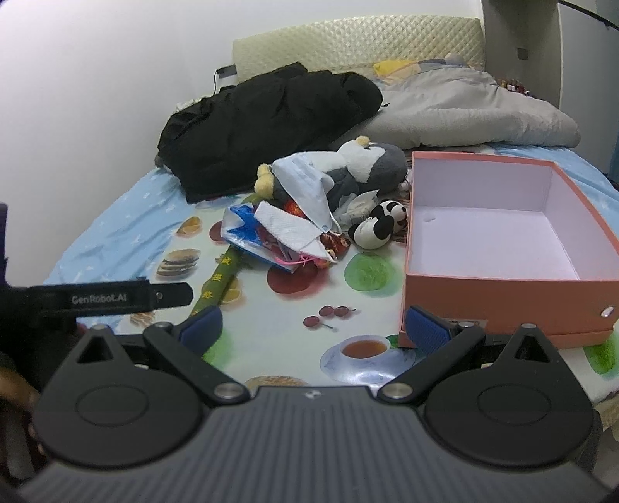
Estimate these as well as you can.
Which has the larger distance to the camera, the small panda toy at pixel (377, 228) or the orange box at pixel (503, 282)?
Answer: Probably the small panda toy.
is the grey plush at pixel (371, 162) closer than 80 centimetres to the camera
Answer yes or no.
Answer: Yes
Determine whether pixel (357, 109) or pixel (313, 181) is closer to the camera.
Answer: It looks like pixel (313, 181) is nearer.
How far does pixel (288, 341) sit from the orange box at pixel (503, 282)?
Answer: ~26.4 centimetres
